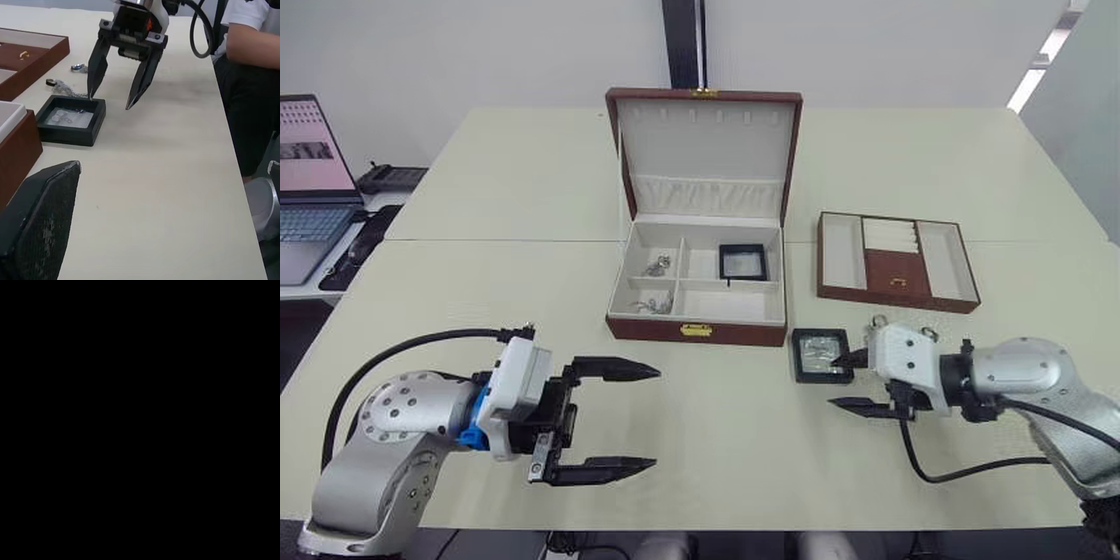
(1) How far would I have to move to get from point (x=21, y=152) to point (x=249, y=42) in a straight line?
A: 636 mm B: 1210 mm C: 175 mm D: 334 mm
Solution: A: 636 mm
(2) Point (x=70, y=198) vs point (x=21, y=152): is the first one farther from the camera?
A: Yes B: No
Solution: B: No
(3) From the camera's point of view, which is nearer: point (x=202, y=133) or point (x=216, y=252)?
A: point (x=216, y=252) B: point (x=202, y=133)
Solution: A: point (x=216, y=252)
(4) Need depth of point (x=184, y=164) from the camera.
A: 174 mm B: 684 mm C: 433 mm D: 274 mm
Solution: D: 274 mm
